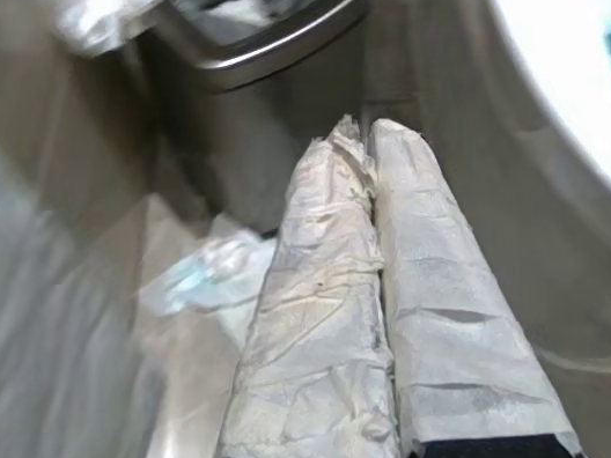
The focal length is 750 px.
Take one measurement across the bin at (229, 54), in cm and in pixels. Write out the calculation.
True size ≈ 21.4 cm
Edge pixels: (148, 83), (366, 6)
Size in the image = √((366 - 148)² + (83 - 6)²) = 231 px
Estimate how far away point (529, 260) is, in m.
0.654
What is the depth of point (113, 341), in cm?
40.3
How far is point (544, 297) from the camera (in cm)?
67.7
